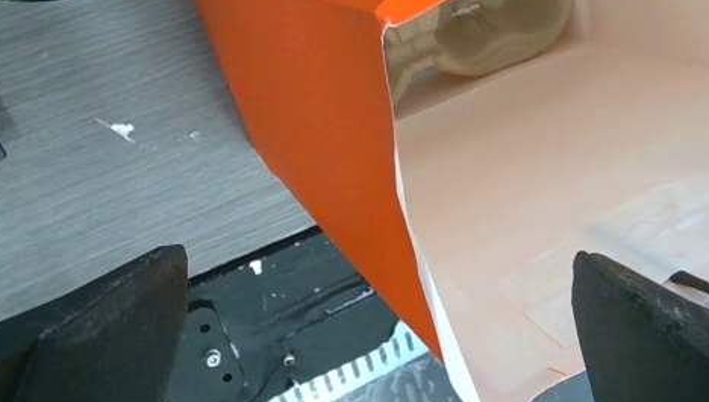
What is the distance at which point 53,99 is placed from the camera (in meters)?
0.348

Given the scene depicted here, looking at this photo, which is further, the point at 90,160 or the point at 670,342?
the point at 90,160

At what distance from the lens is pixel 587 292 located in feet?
0.447

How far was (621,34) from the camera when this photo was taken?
0.404 metres

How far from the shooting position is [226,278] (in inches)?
16.37

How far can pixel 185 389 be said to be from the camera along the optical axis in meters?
0.422

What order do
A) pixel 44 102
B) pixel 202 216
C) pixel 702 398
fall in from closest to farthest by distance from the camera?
1. pixel 702 398
2. pixel 44 102
3. pixel 202 216

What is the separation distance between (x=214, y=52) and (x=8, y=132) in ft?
0.372

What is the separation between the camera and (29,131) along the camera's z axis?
1.147 feet

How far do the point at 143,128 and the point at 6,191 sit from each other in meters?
0.077

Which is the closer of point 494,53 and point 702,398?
point 702,398

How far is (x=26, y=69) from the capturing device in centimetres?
33.9

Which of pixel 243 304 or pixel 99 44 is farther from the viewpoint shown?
pixel 243 304

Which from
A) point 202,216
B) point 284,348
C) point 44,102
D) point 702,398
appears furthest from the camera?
point 284,348

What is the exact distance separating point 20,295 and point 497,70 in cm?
31.9

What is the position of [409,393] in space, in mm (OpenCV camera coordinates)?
(43, 145, 497)

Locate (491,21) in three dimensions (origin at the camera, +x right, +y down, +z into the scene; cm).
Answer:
(9.0, -11.7, 42.1)

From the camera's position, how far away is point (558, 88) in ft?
1.270

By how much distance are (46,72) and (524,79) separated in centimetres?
27.8

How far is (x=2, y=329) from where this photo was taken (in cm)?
9.9

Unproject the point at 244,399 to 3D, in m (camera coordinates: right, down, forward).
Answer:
(-0.072, 0.132, 0.444)

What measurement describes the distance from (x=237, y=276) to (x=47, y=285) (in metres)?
0.107

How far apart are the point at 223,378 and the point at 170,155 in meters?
0.151
